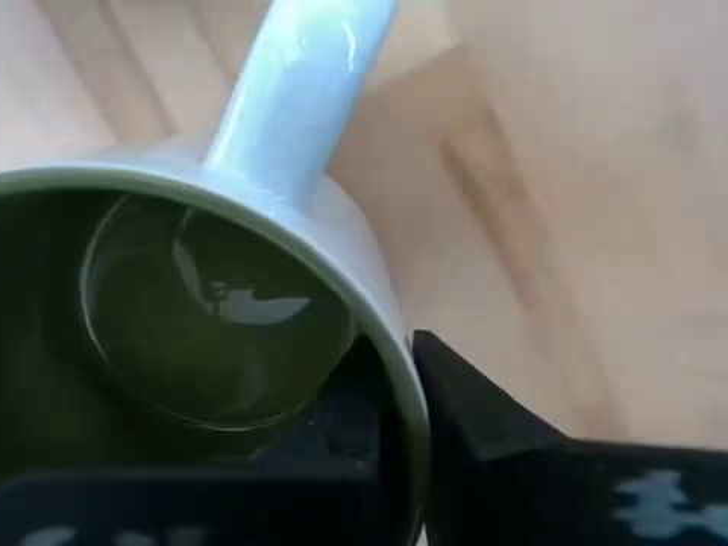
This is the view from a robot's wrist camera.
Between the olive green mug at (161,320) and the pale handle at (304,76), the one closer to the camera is the pale handle.
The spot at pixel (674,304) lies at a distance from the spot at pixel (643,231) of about 28mm.
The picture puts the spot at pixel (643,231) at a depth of 158mm.
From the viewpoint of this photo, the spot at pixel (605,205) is 158mm away.
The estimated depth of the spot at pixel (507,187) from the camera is 161mm.
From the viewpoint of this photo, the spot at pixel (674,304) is 164mm away.
